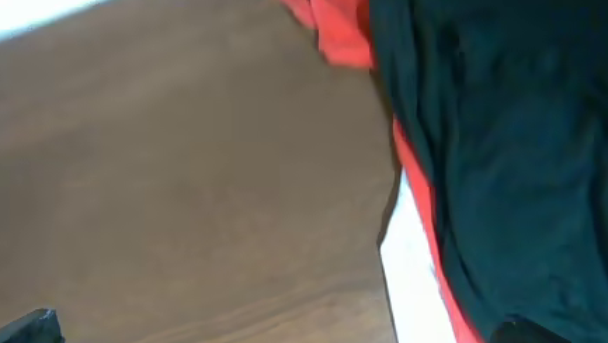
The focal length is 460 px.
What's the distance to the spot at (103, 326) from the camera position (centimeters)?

43.2 cm

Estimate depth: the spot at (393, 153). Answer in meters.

0.465 m

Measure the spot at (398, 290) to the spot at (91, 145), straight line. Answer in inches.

13.8 in

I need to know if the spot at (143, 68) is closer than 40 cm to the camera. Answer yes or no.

No

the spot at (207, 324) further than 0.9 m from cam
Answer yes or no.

No

